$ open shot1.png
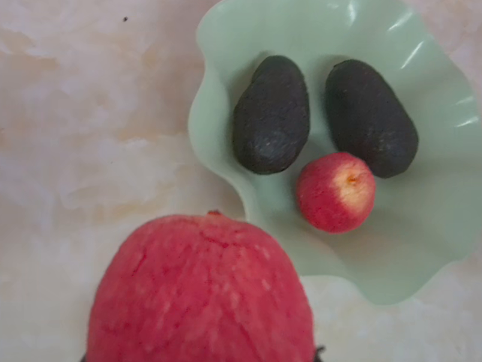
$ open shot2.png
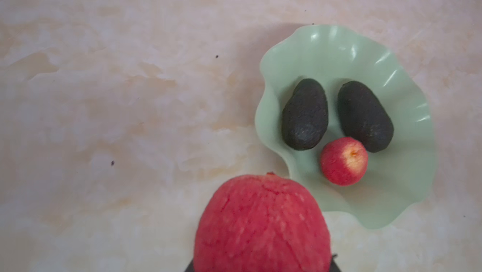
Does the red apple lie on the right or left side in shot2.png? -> Right
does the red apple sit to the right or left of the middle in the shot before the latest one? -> Right
